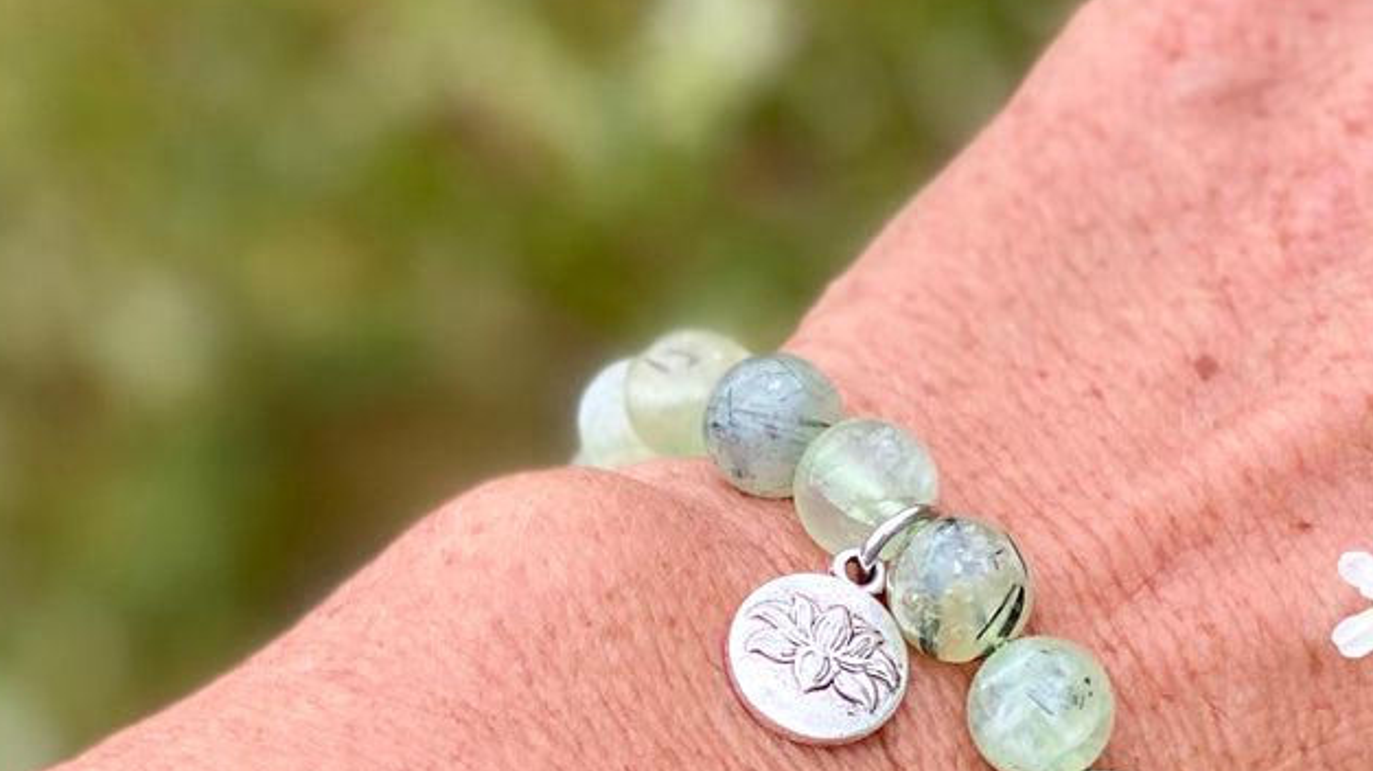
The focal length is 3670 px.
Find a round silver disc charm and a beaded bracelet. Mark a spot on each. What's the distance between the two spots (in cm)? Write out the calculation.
Round silver disc charm: pixel (817, 658), depth ≈ 27.0 cm
Beaded bracelet: pixel (1006, 715), depth ≈ 26.8 cm
Difference in the image plane ≈ 1.5 cm
Depth difference = 27.0 - 26.8 = 0.2 cm
Total distance = sqrt(difference in the image plane^2 + depth difference^2) = sqrt(1.5^2 + 0.2^2) = 1.5 cm
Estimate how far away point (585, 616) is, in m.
0.272
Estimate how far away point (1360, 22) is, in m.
0.315
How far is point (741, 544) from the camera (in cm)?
28.1
